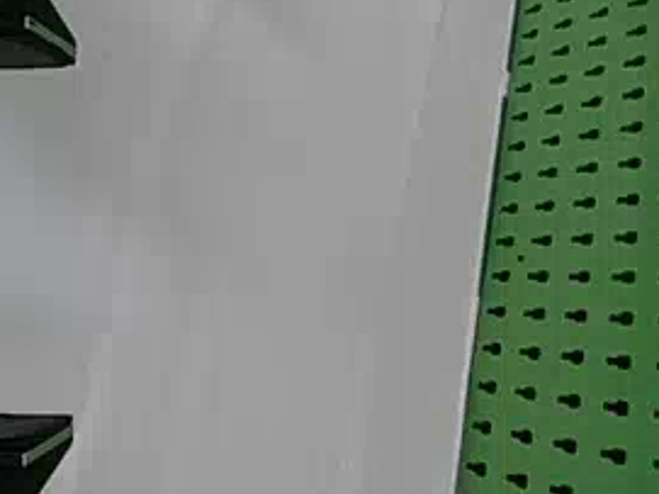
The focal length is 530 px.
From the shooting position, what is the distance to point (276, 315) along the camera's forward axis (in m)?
0.467

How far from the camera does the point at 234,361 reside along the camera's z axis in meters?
0.431

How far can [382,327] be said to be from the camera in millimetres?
586

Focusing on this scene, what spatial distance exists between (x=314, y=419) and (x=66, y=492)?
23.2 cm

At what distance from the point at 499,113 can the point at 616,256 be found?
0.286 meters

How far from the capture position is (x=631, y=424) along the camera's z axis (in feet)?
1.920

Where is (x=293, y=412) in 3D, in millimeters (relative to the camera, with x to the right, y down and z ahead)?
(-34, 152, 484)

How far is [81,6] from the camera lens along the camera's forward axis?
13.21 inches

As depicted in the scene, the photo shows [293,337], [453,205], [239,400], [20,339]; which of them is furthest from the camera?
[453,205]

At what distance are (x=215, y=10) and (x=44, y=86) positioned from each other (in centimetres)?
15.8

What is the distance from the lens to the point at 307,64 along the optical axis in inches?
19.70

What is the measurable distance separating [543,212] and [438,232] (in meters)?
0.174

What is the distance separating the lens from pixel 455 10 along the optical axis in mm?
718

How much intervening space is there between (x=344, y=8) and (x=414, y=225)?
255 mm

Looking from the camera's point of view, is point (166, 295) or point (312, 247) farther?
point (312, 247)

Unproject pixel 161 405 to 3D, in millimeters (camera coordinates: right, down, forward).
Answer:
(-123, 115, 381)

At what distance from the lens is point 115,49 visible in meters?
0.354

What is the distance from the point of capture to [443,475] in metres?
0.672

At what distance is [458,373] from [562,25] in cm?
56.6

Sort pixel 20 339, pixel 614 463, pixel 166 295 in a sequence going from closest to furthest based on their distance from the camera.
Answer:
1. pixel 20 339
2. pixel 166 295
3. pixel 614 463

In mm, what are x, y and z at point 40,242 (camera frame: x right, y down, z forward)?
(-178, -3, 317)

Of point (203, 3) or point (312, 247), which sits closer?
point (203, 3)

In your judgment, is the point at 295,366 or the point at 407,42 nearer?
the point at 295,366
